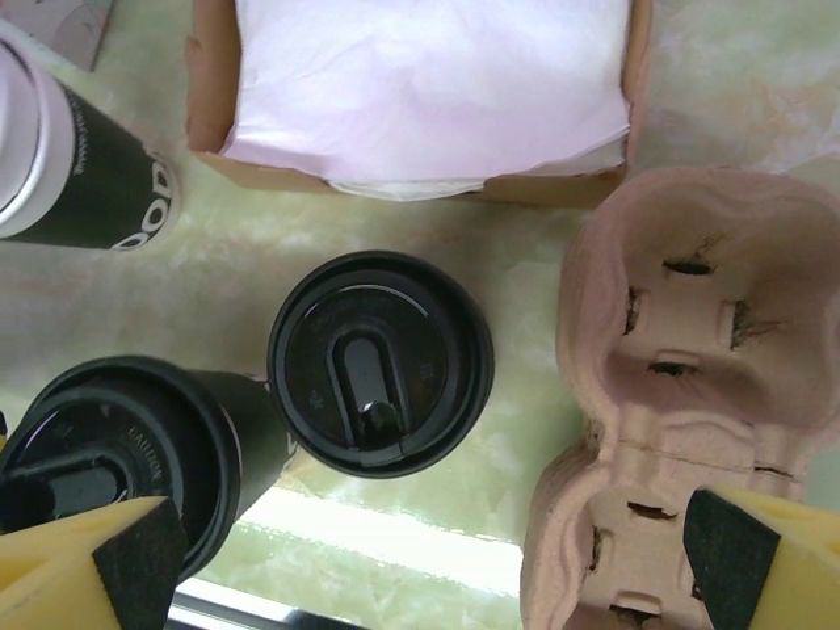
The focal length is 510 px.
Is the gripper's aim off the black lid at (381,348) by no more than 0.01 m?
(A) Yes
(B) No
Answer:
B
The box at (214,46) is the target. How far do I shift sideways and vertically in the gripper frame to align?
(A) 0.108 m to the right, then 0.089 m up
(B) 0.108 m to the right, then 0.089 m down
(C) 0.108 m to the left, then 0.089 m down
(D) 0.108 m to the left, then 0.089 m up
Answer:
D
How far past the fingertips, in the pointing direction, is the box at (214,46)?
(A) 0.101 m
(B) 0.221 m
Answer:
B
